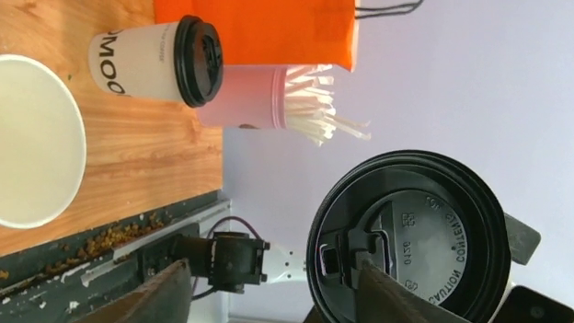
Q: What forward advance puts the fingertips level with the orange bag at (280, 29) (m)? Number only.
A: 0.424
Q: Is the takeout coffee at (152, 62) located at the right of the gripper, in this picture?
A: no
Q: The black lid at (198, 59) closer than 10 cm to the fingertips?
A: no
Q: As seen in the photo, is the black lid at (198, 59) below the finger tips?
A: no
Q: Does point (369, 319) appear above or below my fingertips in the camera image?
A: below
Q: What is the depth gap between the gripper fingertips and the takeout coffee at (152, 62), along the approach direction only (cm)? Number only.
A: 28.2
